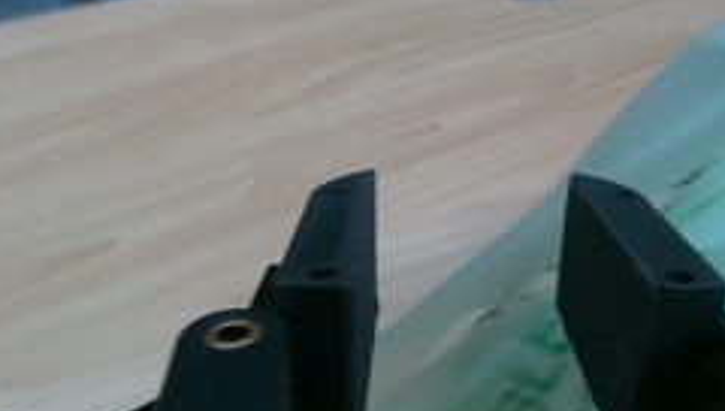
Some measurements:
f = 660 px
Of the spot at (605, 61) and the spot at (116, 361), which is a longer way from the camera?
(1) the spot at (605, 61)
(2) the spot at (116, 361)
1
How far away from the viewer does the spot at (400, 270) sit?
(1) 16.7 inches
(2) 5.9 inches
(3) 8.3 inches
(4) 11.8 inches
4
Say how far the spot at (34, 61) is from the spot at (433, 249).
(1) 4.7 inches
(2) 10.2 inches
2
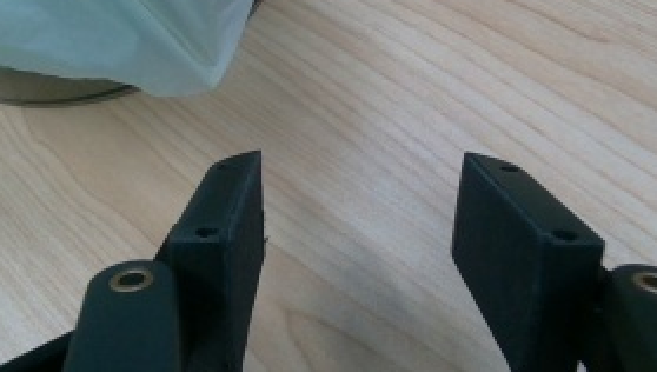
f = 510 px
Of the spot at (264, 137) and the spot at (641, 309), which is a longer way from the camera?
(1) the spot at (641, 309)
(2) the spot at (264, 137)
2
How far away from the viewer does the spot at (128, 182) sit?
(1) 11.3 inches
(2) 5.8 inches
2
Say how far the spot at (276, 118) is from the spot at (168, 321).
(1) 4.0 inches
(2) 7.4 inches
1
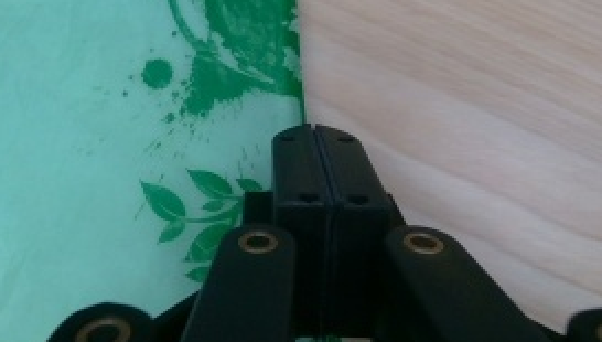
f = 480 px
How far away from the viewer does the spot at (528, 65) sit?
(1) 16.1 inches
(2) 7.4 inches
(3) 5.0 inches
(4) 10.9 inches
3
Say how far the spot at (232, 29) is from the spot at (69, 109).
(1) 1.8 inches
(2) 0.9 inches
1
